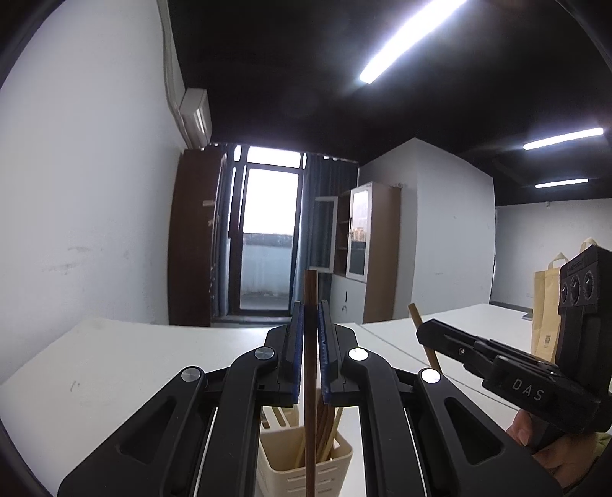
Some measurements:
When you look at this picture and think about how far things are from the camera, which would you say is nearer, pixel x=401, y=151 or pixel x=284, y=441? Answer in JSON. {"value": "pixel x=284, y=441"}
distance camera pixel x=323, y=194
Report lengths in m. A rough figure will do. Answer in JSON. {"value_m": 3.2}
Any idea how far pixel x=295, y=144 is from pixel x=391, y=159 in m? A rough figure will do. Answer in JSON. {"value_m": 1.3}
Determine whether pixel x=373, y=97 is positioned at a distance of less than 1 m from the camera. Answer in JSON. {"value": false}
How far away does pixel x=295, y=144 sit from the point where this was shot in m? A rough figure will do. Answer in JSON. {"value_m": 2.9}
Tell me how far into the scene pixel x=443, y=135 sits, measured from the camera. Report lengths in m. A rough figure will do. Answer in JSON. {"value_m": 2.3}
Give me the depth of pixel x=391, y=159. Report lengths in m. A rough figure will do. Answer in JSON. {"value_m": 2.6}
